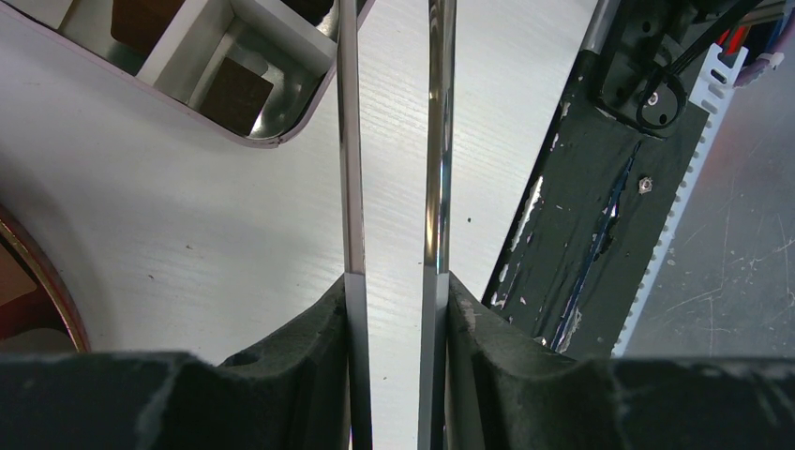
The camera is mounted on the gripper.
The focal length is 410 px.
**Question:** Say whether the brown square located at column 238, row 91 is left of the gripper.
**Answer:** yes

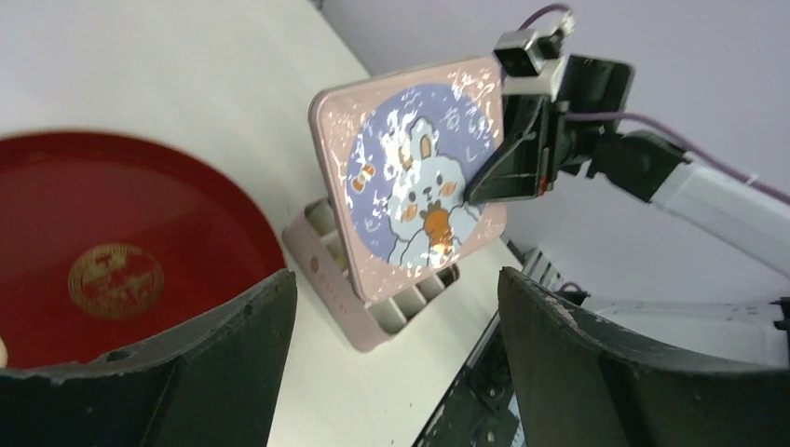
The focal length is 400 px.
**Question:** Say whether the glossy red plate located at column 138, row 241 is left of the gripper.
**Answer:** yes

